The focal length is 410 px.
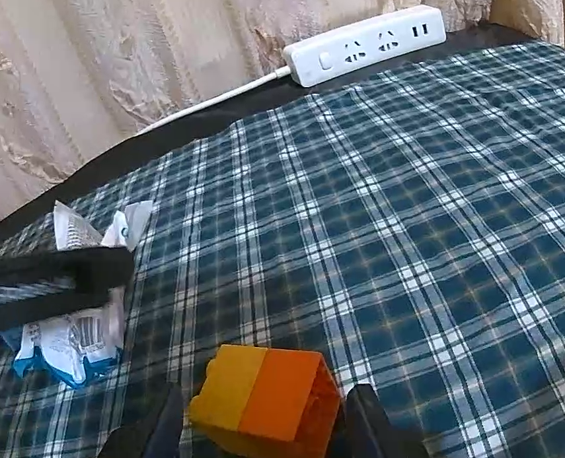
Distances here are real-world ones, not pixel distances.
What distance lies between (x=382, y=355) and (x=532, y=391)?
2.39 inches

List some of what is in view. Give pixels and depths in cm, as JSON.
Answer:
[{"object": "checked cloth", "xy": [460, 235], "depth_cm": 18.3}]

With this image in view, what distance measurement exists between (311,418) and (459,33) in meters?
0.478

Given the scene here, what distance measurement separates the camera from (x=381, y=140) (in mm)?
271

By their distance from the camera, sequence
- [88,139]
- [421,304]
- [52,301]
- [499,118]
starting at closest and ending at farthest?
[52,301]
[421,304]
[499,118]
[88,139]

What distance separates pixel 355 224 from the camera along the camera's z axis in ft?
0.707

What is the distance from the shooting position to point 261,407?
104 millimetres

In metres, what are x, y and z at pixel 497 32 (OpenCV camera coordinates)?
(0.252, -0.240, 0.393)

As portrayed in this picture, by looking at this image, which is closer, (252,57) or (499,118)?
(499,118)

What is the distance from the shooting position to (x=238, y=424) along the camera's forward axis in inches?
3.95

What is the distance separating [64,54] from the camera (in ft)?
1.204

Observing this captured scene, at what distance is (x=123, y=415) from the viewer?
0.544 ft

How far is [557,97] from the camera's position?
0.252 m

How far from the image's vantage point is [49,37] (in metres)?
0.348

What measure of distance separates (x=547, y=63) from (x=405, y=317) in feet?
1.035

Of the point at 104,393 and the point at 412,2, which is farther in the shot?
the point at 412,2

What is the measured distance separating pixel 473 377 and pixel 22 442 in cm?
22.7

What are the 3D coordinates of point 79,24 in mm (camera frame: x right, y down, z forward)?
(-205, -222, 350)
